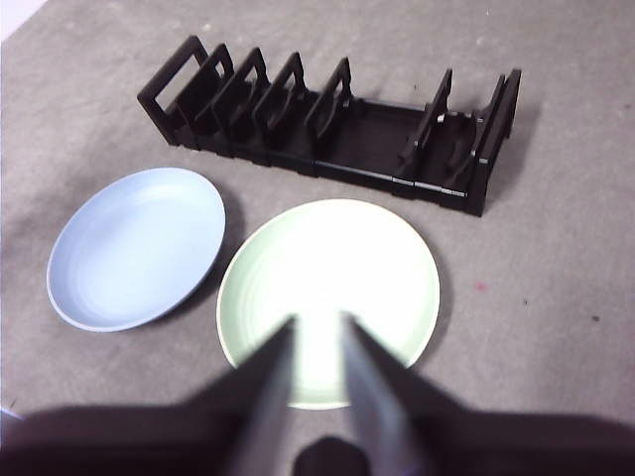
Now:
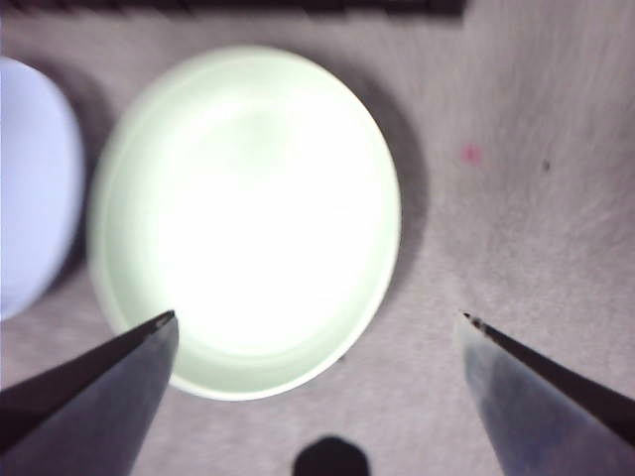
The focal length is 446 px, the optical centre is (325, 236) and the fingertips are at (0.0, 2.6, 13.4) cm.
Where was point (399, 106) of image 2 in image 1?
[440, 253]
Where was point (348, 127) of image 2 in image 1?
[409, 256]
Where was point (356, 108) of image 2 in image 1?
[417, 246]
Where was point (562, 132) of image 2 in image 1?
[535, 285]
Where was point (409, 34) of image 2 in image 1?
[450, 218]
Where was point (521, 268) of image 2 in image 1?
[507, 358]
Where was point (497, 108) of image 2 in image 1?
[498, 266]
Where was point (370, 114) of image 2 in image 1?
[428, 249]
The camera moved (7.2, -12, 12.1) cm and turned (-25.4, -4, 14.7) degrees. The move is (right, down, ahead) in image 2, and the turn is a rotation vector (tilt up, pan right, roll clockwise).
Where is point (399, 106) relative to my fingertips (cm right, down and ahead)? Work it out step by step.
Match in image 1: (440, 253)
Lens distortion: small
With the camera's turn undone = (440, 253) rotated by (25.4, 4, -14.7) degrees = (461, 5)
Shift in y = 5 - 106 = -101 px
Pixels from centre = 5 - 236 = -231 px
Depth = (focal length · move down - pixels from centre · move ahead) / shift = (446 · (-12) - (-231) · 12.1) / (-101) = (-5352 - (-2795.1)) / (-101) = -2556.9 / (-101) = 25.3 cm
Right of the camera = (x - centre x) · depth / focal length = (399 - 325) · 25.3 / 446 = 4.2 cm
Down from the camera = (y - centre y) · depth / focal length = (106 - 236) · 25.3 / 446 = -7.4 cm
From the fingertips = (right, down, depth) - fingertips = (4.2, -7.4, 25.3) - (0.0, 2.6, 13.4) = (4.2, -10.0, 11.9) cm
If I closed now, would that point be between the fingertips? no
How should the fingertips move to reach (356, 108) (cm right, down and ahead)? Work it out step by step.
Match in image 1: (417, 246)
Lens distortion: small
With the camera's turn undone = (417, 246) rotated by (25.4, 4, -14.7) degrees = (434, 4)
Shift in y = 4 - 108 = -104 px
Pixels from centre = 4 - 236 = -232 px
Depth = (focal length · move down - pixels from centre · move ahead) / shift = (446 · (-12) - (-232) · 12.1) / (-104) = (-5352 - (-2807.2)) / (-104) = -2544.8 / (-104) = 24.5 cm
Right of the camera = (x - centre x) · depth / focal length = (356 - 325) · 24.5 / 446 = 1.7 cm
Down from the camera = (y - centre y) · depth / focal length = (108 - 236) · 24.5 / 446 = -7.0 cm
From the fingertips = (right, down, depth) - fingertips = (1.7, -7.0, 24.5) - (0.0, 2.6, 13.4) = (1.7, -9.6, 11.1) cm
If I closed now, would that point be between the fingertips? no
